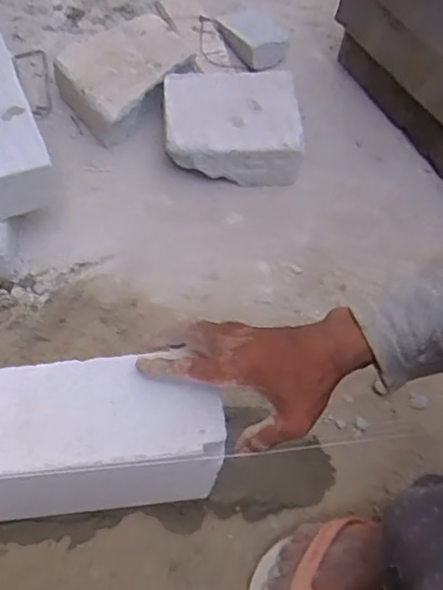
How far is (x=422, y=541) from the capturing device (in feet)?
1.355

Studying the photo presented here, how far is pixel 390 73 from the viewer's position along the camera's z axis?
97.2 centimetres

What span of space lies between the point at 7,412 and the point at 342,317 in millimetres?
292

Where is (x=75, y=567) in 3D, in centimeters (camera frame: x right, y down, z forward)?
(-16.4, 30.6, 60.7)

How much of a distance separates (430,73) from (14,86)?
585mm

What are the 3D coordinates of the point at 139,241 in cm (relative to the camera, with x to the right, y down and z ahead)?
(-12.6, -7.5, 85.7)

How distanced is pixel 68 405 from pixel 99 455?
0.052 meters

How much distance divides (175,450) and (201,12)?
3.091 ft

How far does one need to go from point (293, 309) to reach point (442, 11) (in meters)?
0.426

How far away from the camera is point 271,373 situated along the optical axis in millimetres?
469

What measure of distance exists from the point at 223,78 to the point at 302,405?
663mm

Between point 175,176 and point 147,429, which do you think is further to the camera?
point 175,176

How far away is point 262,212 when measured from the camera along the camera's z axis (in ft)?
3.014

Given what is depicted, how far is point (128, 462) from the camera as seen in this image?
1.544 feet

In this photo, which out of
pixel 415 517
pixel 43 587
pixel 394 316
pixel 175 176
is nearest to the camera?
pixel 415 517

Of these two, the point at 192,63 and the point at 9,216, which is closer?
the point at 9,216

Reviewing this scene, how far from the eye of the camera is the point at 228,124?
0.890 meters

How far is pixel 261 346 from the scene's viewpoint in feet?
1.582

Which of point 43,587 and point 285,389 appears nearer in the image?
point 285,389

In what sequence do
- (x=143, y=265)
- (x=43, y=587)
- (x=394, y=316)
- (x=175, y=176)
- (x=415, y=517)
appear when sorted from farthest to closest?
(x=175, y=176) → (x=143, y=265) → (x=43, y=587) → (x=394, y=316) → (x=415, y=517)

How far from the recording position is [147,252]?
851mm

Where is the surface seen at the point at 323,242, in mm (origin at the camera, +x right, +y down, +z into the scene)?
(143, -71, 893)

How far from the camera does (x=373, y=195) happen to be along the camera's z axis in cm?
94.8
